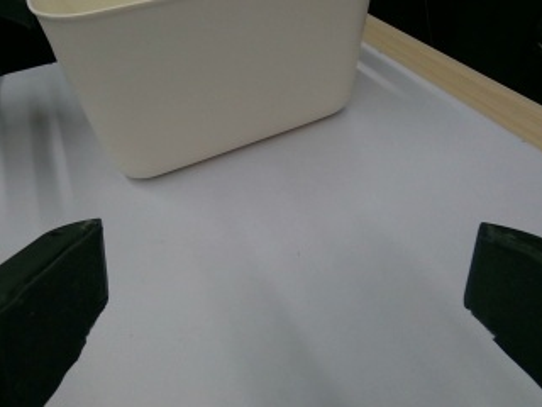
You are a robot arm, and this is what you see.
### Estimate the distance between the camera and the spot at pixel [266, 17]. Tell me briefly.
Estimated at 25.7 centimeters.

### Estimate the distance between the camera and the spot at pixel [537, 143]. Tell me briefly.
Estimated at 37.3 centimeters.

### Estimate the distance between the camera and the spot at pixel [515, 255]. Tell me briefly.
Estimated at 7.6 centimeters.

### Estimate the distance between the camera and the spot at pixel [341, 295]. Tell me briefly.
Estimated at 24.5 centimeters.

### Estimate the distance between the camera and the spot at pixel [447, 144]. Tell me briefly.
Estimated at 34.4 centimeters.

